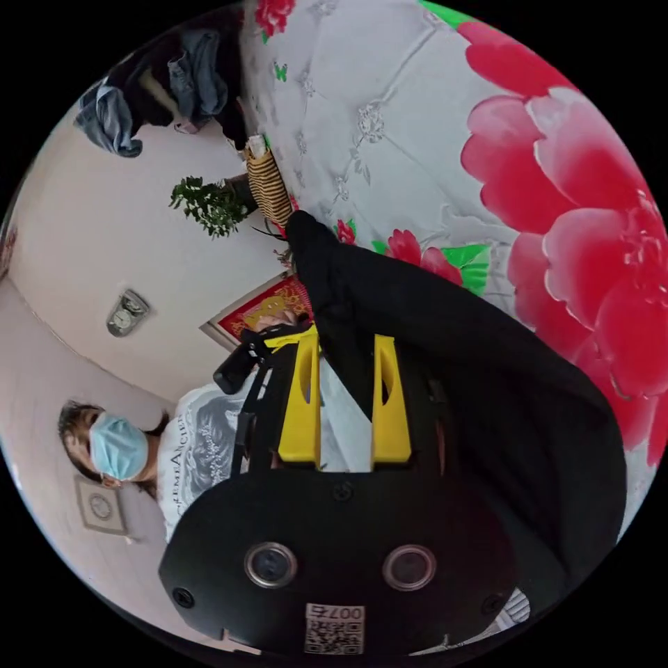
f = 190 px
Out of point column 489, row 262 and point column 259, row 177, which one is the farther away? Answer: Of point column 489, row 262 and point column 259, row 177, the camera is farther from point column 259, row 177.
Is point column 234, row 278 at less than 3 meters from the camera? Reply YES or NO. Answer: YES
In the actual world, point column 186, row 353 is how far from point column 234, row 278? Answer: The distance from point column 186, row 353 to point column 234, row 278 is 1.071 meters.
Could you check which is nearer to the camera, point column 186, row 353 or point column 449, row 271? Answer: For point column 186, row 353 versus point column 449, row 271, closer to the camera is point column 449, row 271.
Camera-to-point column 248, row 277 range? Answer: The range from the camera to point column 248, row 277 is 1.395 meters.
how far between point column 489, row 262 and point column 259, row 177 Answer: Point column 489, row 262 and point column 259, row 177 are 0.617 meters apart.
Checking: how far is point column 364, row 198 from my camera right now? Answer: Point column 364, row 198 appears at a camera distance of 0.166 meters.
